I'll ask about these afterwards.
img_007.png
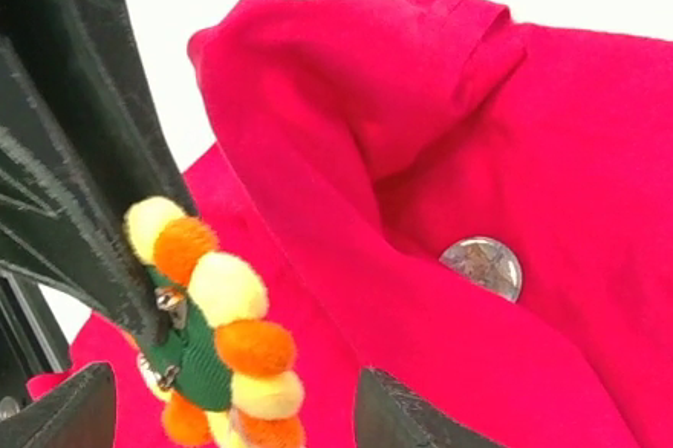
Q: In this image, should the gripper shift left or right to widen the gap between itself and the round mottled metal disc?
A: left
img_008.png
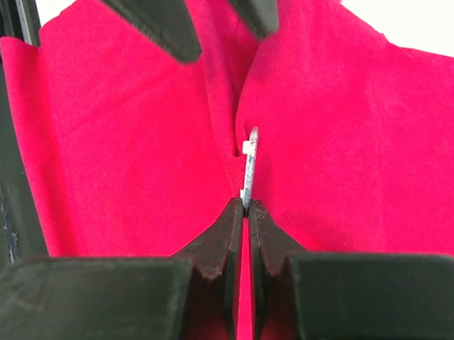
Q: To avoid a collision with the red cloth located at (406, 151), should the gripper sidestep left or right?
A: left
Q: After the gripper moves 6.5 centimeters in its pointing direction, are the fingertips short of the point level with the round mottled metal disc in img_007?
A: yes
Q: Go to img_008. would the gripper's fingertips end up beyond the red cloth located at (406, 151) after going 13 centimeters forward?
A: yes
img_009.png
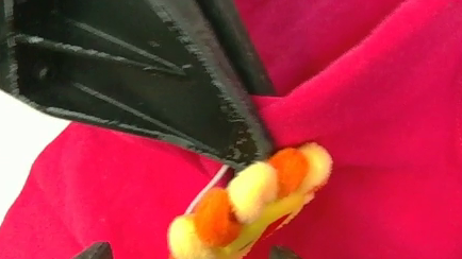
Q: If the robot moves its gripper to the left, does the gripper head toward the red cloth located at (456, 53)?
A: no
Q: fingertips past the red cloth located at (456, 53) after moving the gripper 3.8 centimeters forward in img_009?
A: no
